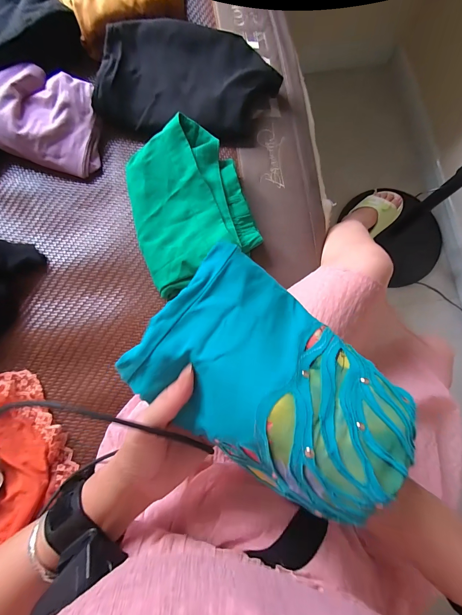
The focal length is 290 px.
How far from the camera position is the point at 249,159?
0.503 metres

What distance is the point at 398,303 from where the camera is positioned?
100.1 centimetres

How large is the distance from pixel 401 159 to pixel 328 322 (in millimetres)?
1012

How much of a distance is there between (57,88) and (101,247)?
273 mm

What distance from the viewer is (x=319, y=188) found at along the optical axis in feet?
1.738

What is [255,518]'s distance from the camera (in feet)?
0.869

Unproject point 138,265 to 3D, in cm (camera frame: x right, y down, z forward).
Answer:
(-15.0, -6.8, 47.5)

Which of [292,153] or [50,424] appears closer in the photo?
[50,424]

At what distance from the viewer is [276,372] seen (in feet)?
0.660

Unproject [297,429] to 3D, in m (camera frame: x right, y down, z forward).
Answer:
(0.043, 0.080, 0.190)

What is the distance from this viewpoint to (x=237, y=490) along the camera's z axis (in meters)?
0.279

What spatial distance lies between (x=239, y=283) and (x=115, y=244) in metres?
0.335

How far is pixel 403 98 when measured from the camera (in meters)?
1.011

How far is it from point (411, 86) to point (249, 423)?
1.307m

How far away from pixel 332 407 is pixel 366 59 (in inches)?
51.12

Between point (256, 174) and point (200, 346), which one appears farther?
point (256, 174)

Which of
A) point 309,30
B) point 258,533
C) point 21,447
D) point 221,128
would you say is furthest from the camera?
point 309,30

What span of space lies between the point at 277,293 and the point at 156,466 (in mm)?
173

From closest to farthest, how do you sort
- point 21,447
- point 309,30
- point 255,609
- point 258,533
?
point 255,609
point 258,533
point 21,447
point 309,30

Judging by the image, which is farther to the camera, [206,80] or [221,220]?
[206,80]

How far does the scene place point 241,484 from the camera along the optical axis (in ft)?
0.925

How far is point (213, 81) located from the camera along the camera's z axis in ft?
1.630

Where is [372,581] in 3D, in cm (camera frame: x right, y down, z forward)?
(13.7, 26.6, 28.1)
